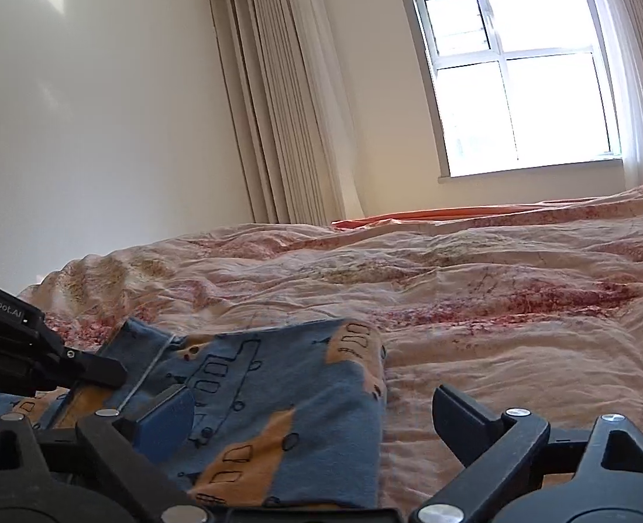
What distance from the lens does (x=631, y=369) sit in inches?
8.23

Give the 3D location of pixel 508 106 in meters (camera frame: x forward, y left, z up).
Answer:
(3.039, -1.445, 1.217)

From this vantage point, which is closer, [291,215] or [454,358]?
[454,358]

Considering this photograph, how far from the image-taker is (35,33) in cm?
143.6

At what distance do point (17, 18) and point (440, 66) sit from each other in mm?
2863

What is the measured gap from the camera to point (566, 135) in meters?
2.931

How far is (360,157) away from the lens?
9.368ft

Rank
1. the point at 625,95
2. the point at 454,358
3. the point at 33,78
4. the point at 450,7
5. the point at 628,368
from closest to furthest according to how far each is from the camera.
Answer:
1. the point at 628,368
2. the point at 454,358
3. the point at 33,78
4. the point at 625,95
5. the point at 450,7

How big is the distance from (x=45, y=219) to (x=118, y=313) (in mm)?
1291

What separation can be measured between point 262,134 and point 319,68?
1.963 ft

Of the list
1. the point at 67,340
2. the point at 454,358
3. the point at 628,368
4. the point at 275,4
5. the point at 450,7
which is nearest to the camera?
the point at 628,368

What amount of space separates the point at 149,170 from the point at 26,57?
91.7 centimetres

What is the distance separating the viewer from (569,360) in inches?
8.96

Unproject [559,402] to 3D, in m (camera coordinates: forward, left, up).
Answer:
(0.193, -0.123, -0.071)

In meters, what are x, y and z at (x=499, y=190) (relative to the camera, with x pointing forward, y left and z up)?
(2.594, -1.123, 0.457)

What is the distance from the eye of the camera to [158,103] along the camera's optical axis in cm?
224.4

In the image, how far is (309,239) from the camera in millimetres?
816

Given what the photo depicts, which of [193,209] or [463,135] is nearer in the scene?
[193,209]

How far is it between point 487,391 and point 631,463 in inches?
6.41

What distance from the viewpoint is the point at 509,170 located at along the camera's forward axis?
2.549 metres

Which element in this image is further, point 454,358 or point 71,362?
point 454,358

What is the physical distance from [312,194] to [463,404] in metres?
2.789

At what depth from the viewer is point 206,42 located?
273.0cm
